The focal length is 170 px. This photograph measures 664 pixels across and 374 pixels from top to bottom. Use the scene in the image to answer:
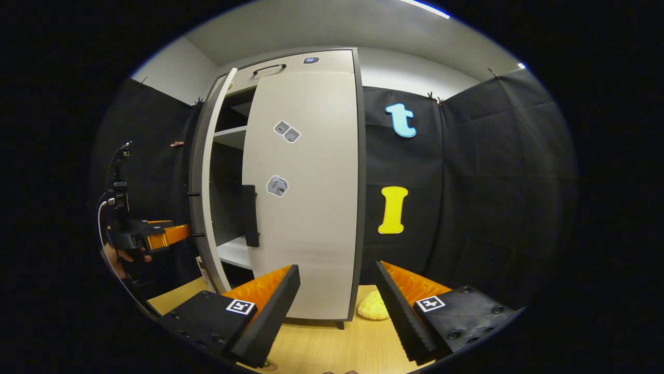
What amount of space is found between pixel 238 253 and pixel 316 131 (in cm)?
50.3

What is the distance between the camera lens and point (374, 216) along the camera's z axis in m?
0.964

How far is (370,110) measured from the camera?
938 millimetres

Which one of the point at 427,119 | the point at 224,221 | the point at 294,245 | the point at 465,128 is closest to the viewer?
the point at 294,245

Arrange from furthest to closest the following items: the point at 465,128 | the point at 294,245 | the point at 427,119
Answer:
the point at 427,119 > the point at 465,128 > the point at 294,245

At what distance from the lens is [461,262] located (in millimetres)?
663

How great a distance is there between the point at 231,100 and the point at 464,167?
118.9 cm

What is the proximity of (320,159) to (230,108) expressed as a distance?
1.644ft

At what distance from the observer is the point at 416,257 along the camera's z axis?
0.965 metres

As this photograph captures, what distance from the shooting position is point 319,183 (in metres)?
0.329

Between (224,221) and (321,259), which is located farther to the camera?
(224,221)

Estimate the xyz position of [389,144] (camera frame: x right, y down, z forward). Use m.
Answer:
(0.349, -0.323, 0.942)

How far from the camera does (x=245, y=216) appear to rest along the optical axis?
0.293 m

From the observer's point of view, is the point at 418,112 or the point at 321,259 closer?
the point at 321,259

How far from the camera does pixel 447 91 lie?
101.3 cm

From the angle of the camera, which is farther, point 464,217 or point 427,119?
point 427,119

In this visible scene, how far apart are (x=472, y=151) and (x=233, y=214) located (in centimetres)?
125.9

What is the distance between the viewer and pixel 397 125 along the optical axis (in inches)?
36.50

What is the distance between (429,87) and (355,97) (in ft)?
4.158

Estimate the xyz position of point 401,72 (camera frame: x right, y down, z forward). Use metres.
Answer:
(0.585, -1.152, 0.985)

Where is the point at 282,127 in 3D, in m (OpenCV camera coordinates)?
(-0.108, -0.157, 0.323)

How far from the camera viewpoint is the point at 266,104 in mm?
321

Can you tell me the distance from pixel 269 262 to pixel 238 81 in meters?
0.620
